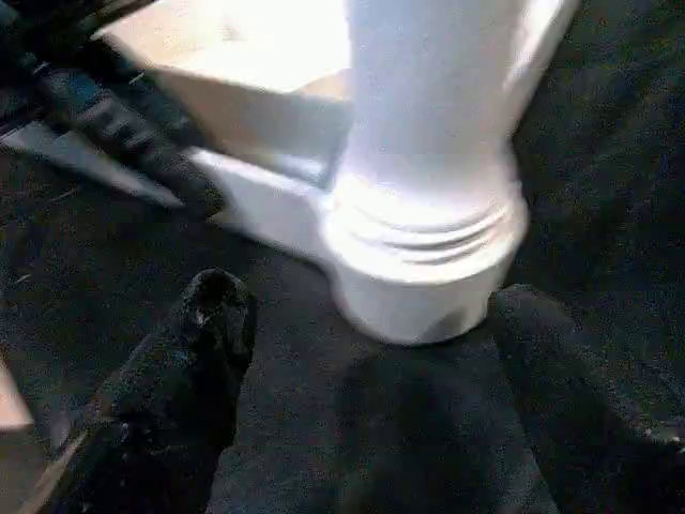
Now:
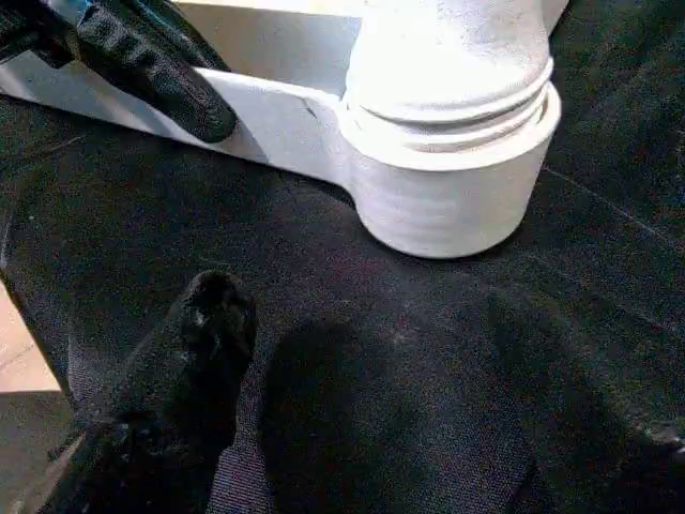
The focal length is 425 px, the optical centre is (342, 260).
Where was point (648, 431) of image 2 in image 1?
on the gripper
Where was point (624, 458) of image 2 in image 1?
on the gripper
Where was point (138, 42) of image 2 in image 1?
[139, 126]
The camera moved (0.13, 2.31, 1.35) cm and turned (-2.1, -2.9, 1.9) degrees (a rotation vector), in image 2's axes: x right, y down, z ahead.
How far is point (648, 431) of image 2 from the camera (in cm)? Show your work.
In image 1: it moves with the camera, so can't triangulate
Depth by eye ≈ 6.3 cm
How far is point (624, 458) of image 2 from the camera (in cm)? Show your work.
In image 1: it moves with the camera, so can't triangulate
Depth by eye ≈ 6.7 cm
